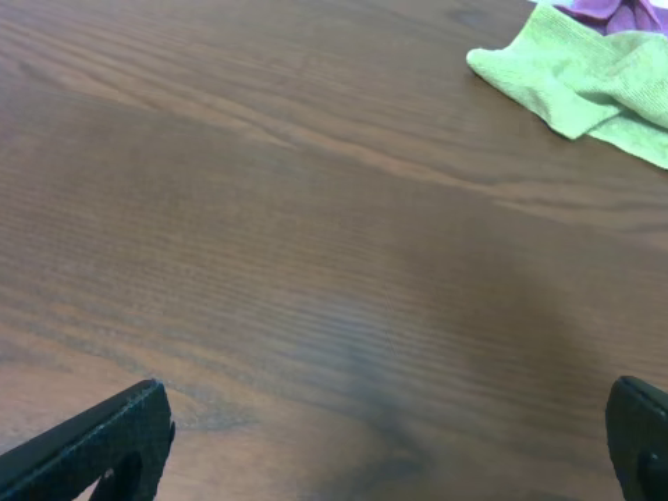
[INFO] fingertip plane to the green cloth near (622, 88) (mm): 325
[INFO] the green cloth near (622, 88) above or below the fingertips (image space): above
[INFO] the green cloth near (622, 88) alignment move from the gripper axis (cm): right 19.9 and up 3.8
